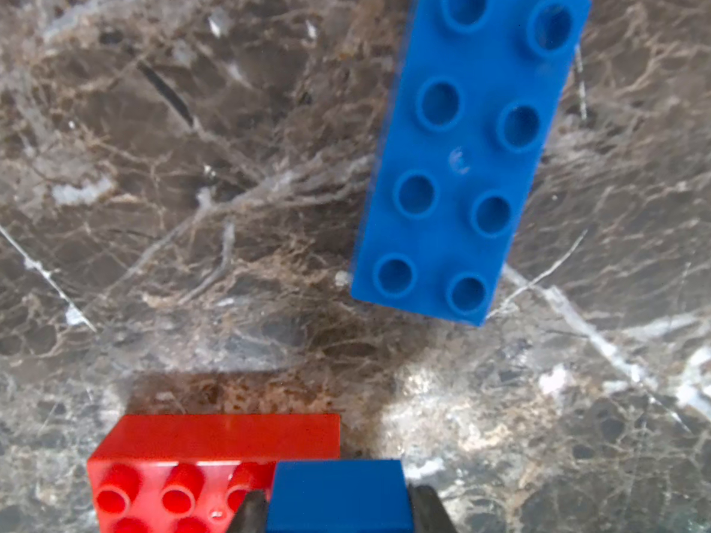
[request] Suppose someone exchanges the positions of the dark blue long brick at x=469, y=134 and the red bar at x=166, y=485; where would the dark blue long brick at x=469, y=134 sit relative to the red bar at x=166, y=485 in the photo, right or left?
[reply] Left
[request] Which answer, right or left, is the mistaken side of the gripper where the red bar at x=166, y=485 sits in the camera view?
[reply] Right
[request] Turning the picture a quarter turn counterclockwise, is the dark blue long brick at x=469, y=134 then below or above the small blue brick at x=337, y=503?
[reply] Above
